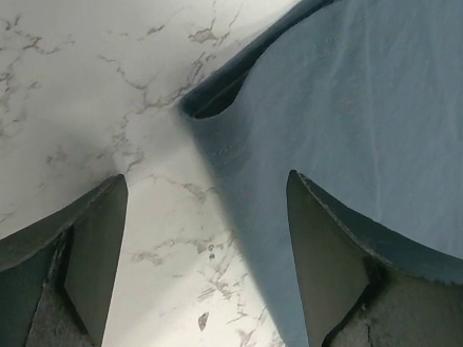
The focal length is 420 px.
I want to know how far the fabric seen at (374,91) is from the camera.
[1] 0.252 m [2] 0.062 m [3] 0.158 m [4] 0.099 m
Answer: [1] 0.252 m
Would the tool's pointing direction hit within 0.05 m of the fabric seen at (374,91)?
[1] No [2] Yes
Answer: [1] No
